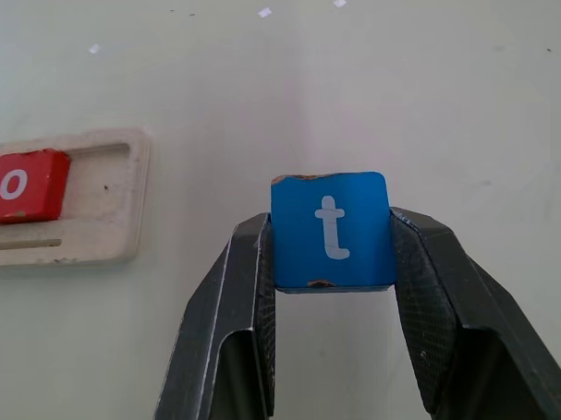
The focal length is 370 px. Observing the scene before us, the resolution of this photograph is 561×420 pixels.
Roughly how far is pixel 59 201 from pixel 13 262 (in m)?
0.030

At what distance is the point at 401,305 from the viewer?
0.087 m

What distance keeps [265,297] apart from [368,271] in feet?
0.103

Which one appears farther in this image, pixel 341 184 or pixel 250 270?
pixel 341 184

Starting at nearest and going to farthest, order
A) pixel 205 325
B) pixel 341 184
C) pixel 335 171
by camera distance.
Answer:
pixel 205 325
pixel 341 184
pixel 335 171

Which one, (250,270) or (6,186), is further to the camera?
(6,186)

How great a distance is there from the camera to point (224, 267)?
74 mm

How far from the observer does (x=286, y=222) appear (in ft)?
0.321

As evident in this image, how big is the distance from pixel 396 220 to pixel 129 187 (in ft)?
0.350

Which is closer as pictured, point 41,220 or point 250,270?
point 250,270

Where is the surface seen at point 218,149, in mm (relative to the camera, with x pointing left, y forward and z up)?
(25, 147, 25)

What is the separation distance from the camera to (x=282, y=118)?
147 millimetres

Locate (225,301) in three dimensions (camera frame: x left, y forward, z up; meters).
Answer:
(0.010, 0.066, -0.016)

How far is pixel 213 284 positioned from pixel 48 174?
116 millimetres

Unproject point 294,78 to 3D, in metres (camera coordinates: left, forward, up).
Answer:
(-0.006, 0.152, 0.055)

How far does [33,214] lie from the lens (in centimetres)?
14.2

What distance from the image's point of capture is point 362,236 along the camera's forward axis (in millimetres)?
95

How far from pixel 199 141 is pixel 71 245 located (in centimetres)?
6.5

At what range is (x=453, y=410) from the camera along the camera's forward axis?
6.6cm

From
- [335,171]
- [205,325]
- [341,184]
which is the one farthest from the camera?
[335,171]

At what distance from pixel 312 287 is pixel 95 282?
0.092m

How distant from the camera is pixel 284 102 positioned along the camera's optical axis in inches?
5.88

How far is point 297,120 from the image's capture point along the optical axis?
0.146 m
